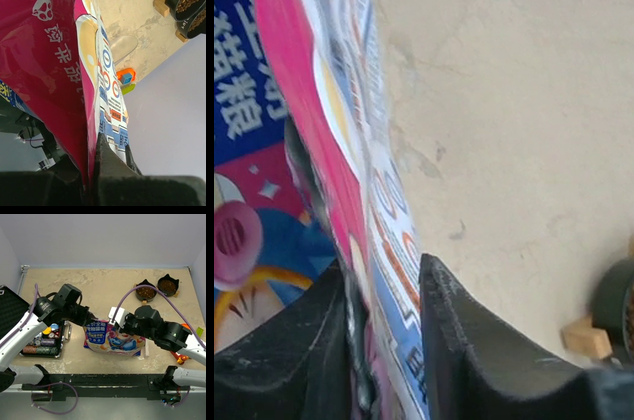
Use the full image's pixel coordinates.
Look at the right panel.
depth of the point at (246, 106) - 0.172 meters
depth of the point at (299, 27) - 0.121 meters
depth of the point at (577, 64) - 0.549 meters
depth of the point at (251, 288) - 0.182 meters
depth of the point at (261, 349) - 0.080 meters
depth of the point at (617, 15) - 0.583 meters
